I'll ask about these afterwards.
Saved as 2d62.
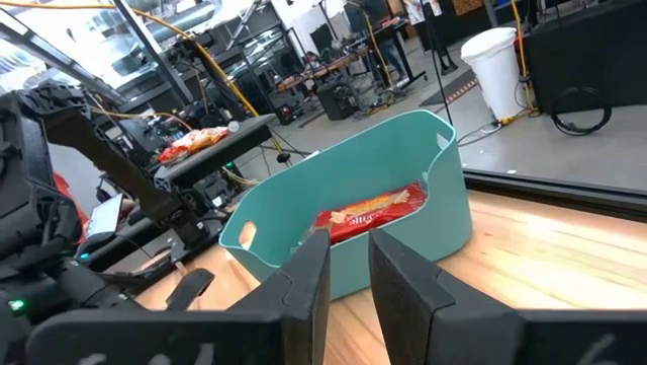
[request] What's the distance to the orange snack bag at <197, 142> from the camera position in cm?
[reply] That's 108.5 centimeters.
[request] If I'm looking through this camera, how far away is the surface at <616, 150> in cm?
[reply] That's 167.3 centimeters.
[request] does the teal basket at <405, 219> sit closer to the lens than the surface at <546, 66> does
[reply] yes
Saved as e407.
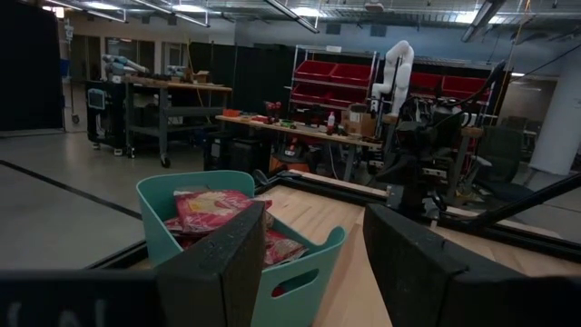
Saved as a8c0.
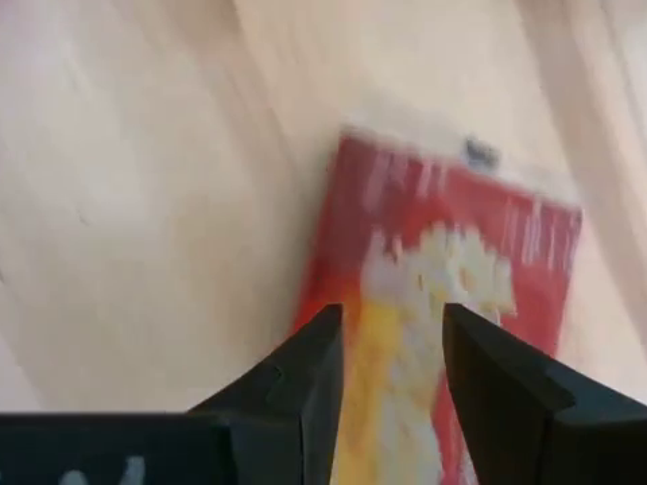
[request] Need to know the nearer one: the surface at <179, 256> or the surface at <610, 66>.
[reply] The surface at <179, 256> is closest.
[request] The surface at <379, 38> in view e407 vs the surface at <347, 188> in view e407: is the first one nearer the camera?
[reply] no
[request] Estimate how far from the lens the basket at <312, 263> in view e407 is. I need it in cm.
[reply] Looks like 27.8 centimeters.
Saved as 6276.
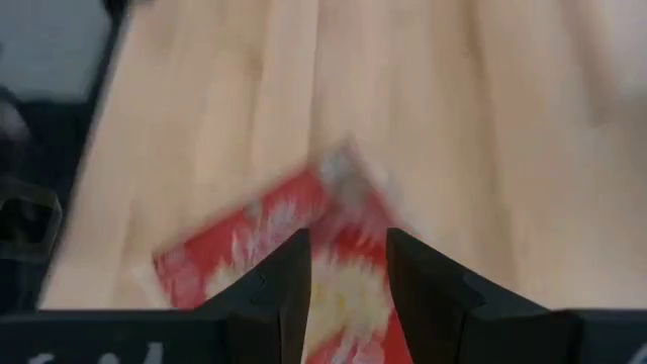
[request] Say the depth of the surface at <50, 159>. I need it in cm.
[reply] Somewhere near 28.1 centimeters.
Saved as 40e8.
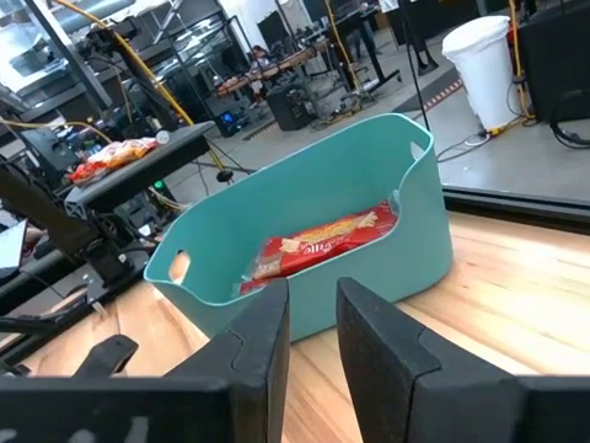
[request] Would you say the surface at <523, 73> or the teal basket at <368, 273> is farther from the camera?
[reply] The surface at <523, 73> lies farther out.
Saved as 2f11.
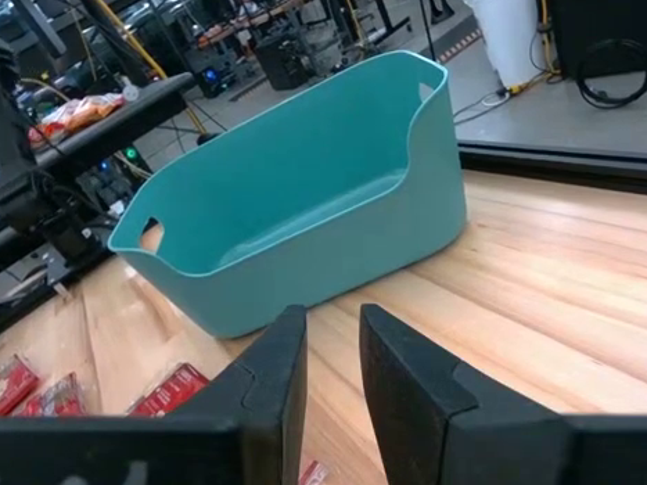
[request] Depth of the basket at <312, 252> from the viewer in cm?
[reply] That's 33.1 centimeters.
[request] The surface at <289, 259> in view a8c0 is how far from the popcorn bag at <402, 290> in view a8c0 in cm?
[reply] Straight line: 3.9 centimeters.
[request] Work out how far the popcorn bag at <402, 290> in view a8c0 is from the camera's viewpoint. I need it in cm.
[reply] The camera is 14.2 centimeters from the popcorn bag at <402, 290> in view a8c0.
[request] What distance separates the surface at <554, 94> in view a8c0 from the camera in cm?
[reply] Somewhere near 18.5 centimeters.
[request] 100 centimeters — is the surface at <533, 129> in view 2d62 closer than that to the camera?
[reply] no
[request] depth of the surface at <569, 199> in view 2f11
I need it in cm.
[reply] Depth: 34.5 centimeters.
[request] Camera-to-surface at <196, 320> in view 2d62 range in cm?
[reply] Roughly 3.5 centimeters from the viewpoint.
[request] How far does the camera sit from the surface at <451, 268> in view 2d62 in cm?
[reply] The camera is 33.7 centimeters from the surface at <451, 268> in view 2d62.
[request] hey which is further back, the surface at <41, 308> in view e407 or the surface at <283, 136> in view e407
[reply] That's the surface at <283, 136> in view e407.
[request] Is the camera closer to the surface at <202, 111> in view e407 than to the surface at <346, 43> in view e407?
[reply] yes
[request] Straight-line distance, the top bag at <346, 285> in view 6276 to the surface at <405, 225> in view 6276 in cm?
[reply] Around 6.4 centimeters, point to point.
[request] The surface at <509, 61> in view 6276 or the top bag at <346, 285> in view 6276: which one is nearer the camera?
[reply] the top bag at <346, 285> in view 6276
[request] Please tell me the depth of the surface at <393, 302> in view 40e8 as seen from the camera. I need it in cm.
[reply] Somewhere near 36.3 centimeters.
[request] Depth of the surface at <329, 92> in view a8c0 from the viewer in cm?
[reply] The camera is 15.4 centimeters from the surface at <329, 92> in view a8c0.
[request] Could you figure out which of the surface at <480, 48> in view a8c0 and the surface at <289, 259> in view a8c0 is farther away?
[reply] The more distant is the surface at <480, 48> in view a8c0.
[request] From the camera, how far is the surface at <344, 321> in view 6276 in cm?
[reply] Depth: 20.1 centimeters.
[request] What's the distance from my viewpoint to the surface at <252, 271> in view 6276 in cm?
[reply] Depth: 7.3 centimeters.
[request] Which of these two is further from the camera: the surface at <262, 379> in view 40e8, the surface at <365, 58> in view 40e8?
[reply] The surface at <365, 58> in view 40e8 is the farther one.
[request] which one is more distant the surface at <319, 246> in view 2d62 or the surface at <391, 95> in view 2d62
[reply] That would be the surface at <391, 95> in view 2d62.
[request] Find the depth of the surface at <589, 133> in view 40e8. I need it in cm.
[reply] The surface at <589, 133> in view 40e8 sits about 204.5 centimeters away.
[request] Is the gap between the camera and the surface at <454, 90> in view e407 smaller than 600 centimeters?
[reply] yes
